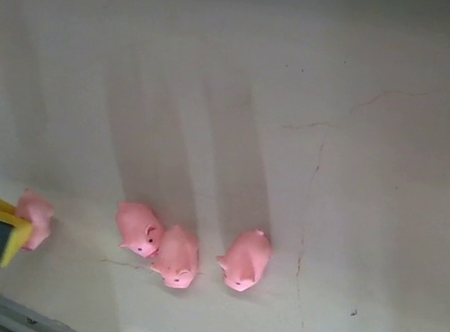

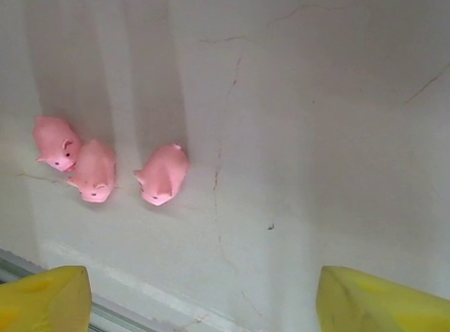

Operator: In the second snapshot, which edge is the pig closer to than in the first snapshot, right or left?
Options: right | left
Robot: left
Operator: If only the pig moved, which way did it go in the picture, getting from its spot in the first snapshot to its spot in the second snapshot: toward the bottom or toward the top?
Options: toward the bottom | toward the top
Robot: toward the top
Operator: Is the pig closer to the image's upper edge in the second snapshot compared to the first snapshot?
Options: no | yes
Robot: yes
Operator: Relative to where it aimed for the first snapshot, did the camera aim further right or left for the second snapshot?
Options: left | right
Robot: right
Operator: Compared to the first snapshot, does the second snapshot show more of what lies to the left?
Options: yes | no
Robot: no
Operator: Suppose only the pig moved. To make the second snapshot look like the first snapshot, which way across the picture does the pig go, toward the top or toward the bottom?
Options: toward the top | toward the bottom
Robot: toward the bottom
